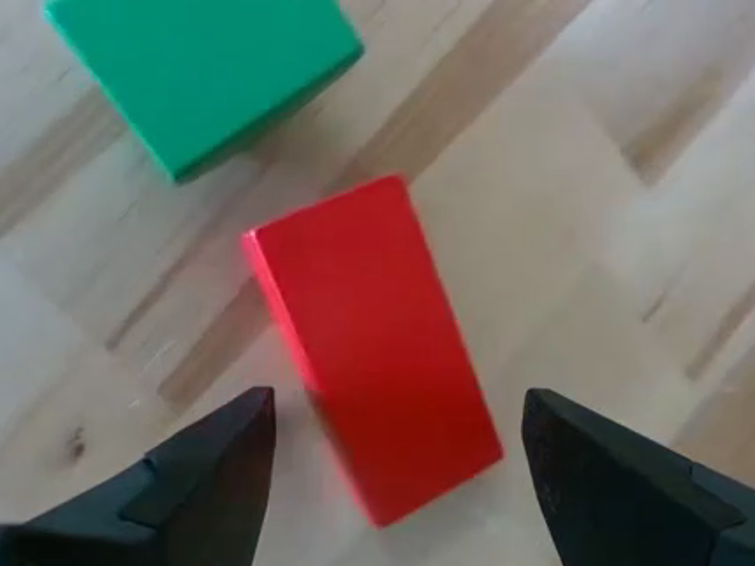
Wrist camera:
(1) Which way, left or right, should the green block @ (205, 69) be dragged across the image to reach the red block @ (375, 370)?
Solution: Right.
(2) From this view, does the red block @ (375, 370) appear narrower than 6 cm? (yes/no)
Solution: Yes.
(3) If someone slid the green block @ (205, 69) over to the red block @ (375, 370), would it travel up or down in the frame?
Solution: Down.
